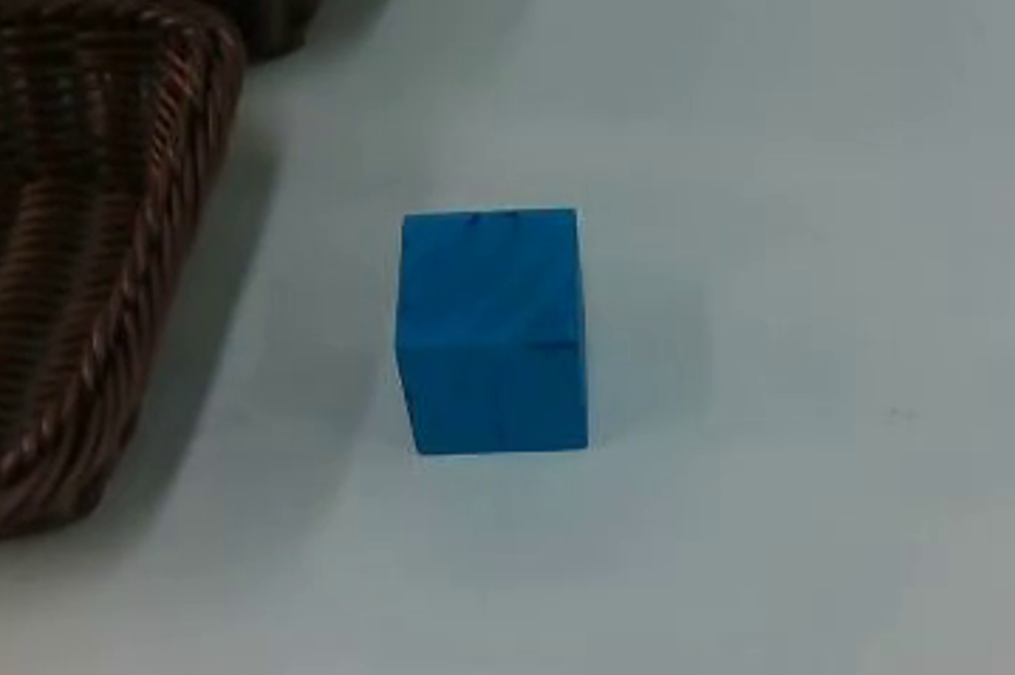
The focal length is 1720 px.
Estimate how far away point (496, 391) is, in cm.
46.5
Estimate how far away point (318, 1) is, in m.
0.588
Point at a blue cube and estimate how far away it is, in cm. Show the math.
Position in the image: (487, 281)
Edges: (485, 212), (494, 449)
Apparent size = √((494 − 485)² + (449 − 212)²) = 237 px
Actual size ≈ 6.6 cm
Distance from the camera = focal length × actual size ÷ apparent size = 1720 × 6.6 ÷ 237 = 47.9 cm
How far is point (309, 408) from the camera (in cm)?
50.0
